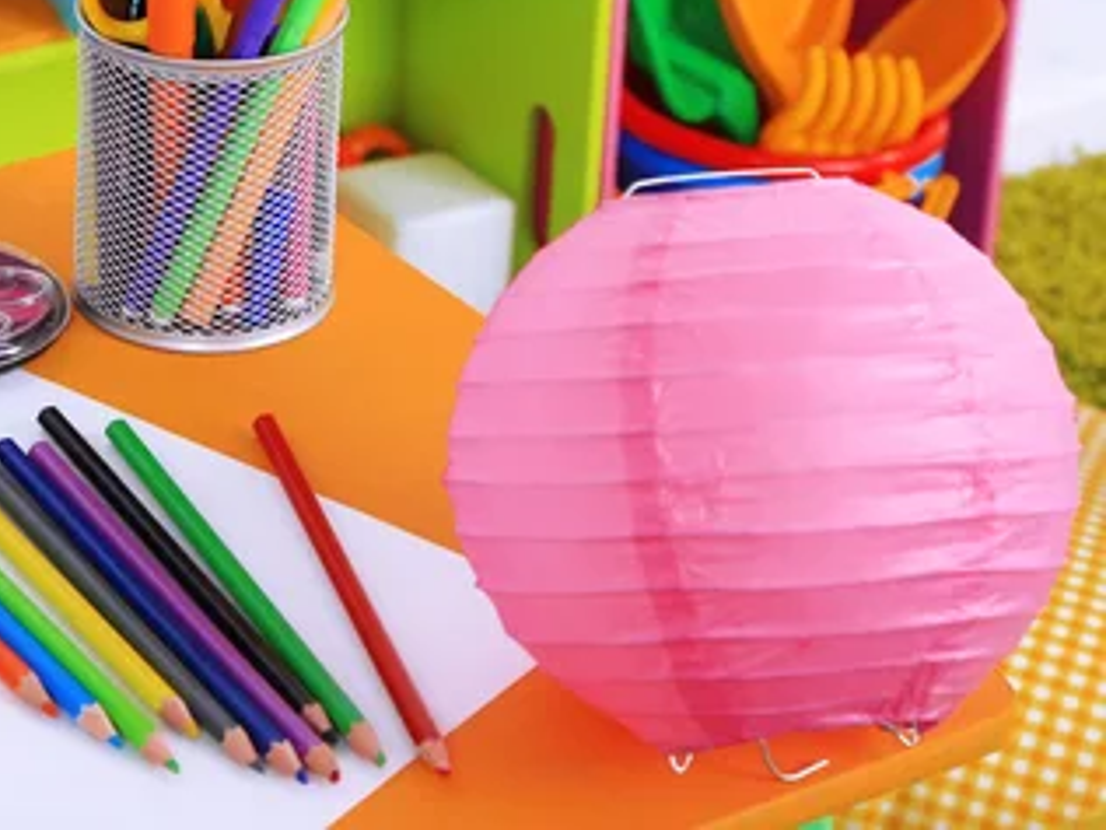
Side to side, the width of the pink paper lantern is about 0.18 m.
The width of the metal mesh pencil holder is 0.09 m.
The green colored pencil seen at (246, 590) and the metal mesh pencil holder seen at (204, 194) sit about 0.17 m from each other.
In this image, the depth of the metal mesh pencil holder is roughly 1.56 m.
